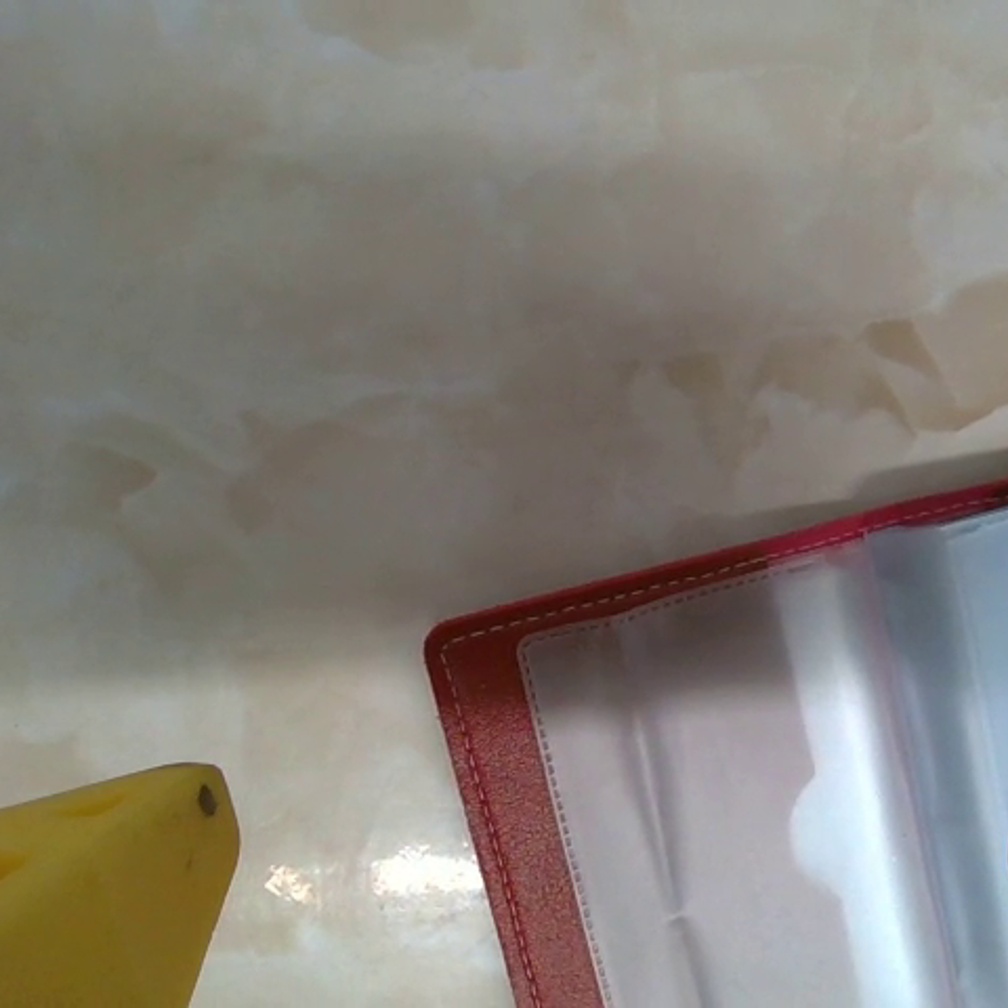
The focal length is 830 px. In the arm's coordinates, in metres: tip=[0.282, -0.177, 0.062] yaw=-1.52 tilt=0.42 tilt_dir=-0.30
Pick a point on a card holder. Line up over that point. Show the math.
Card holder: at (486, 736)
Spot straight below the gripper: (581, 694)
Gap right in the image ≈ -0.016 m
Gap up in the image ≈ -0.006 m
Image right, in the arm's axes = (cos(yaw), sin(yaw)) = (cos(-1.52), sin(-1.52)) = (0.051, -0.999)
Image up, in the arm's axes = (-sin(yaw), cos(yaw)) = (0.999, 0.051)
Move = gap right × image right + gap up × image up = -0.016 × (0.051, -0.999) + (-0.006) × (0.999, 0.051) = (-0.007, 0.016) m
Goal = tip + move = (0.282, -0.177) + (-0.007, 0.016) = (0.275, -0.161) m
Length of the move = √((-0.007)² + 0.016²) = 0.017 m
Lined up to begin with (within 0.02 m)? 0.017 < 0.02, so yes
